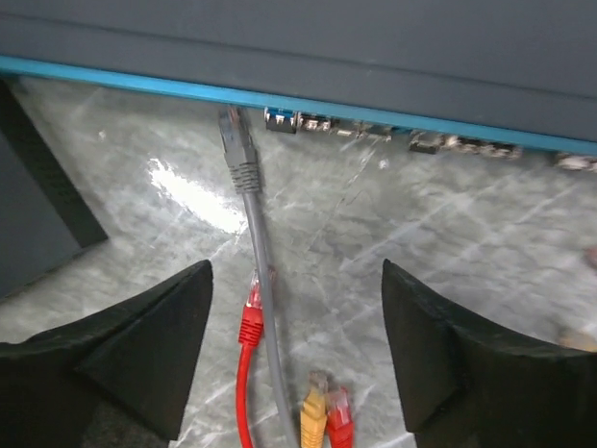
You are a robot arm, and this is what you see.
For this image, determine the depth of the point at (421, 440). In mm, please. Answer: 92
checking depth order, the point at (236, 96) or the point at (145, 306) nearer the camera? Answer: point at (145, 306)
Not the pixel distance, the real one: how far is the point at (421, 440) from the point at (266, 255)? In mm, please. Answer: 131
